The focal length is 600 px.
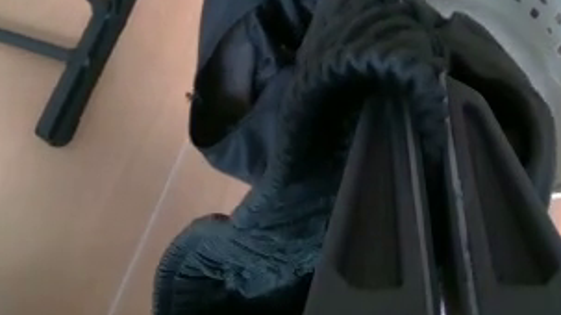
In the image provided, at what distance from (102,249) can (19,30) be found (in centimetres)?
34.7

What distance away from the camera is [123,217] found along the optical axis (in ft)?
2.78

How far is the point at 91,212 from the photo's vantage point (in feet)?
2.81

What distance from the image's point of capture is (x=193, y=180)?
84.8 cm

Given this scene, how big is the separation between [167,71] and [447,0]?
0.41 meters

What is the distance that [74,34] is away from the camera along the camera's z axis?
922 mm

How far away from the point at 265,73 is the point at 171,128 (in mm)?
376

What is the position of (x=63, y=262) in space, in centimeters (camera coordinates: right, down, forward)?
(-27.3, 13.4, 84.4)

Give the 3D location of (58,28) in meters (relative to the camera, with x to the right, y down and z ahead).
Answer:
(-0.314, -0.187, 0.927)

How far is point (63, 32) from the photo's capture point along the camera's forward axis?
924 mm

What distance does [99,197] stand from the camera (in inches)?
33.83

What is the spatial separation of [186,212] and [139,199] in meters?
0.07

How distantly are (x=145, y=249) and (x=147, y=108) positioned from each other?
19.4 cm

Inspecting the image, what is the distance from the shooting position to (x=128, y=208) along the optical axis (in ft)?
2.79

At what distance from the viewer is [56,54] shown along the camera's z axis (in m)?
0.91

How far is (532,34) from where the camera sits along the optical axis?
770 millimetres

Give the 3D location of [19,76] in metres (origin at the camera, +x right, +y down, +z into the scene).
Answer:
(-0.361, -0.115, 0.917)

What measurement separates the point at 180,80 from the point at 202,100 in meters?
0.31
